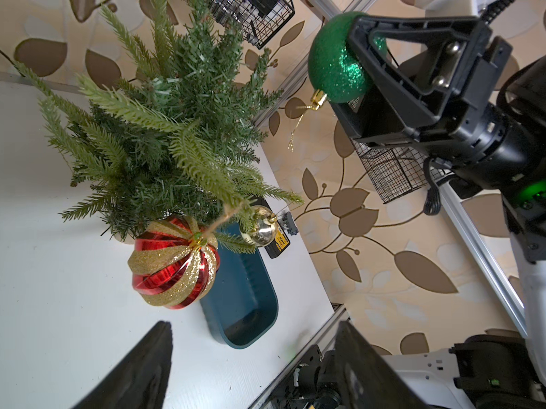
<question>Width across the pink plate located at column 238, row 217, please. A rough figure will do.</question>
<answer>I don't see the pink plate anywhere in the frame.</answer>
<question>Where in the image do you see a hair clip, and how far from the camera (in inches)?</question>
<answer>There isn't a hair clip in this view.</answer>
<question>Determine whether the striped ball located at column 173, row 261 is wider than 4.1 inches. Answer yes or no.</question>
<answer>No.</answer>
